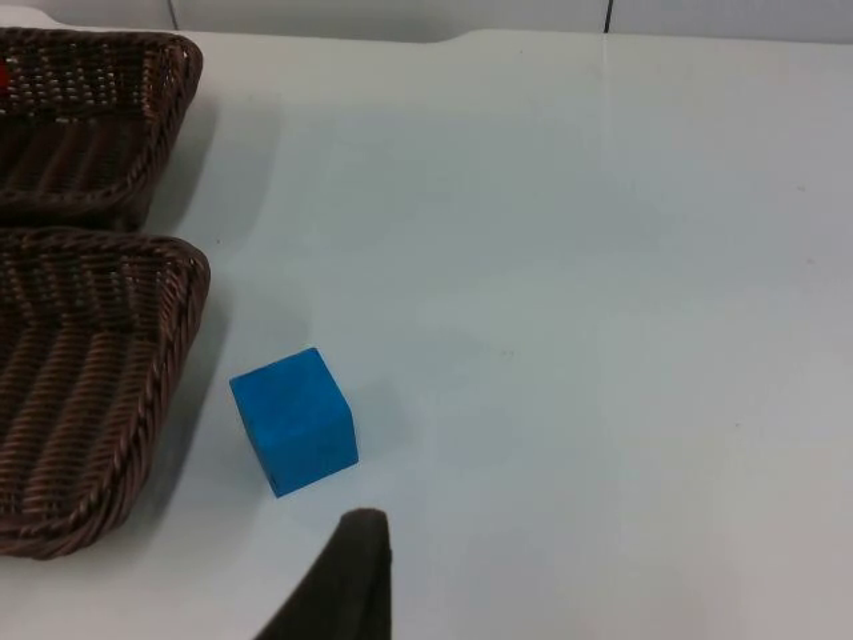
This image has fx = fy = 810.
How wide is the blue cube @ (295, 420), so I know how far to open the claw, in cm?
5.2
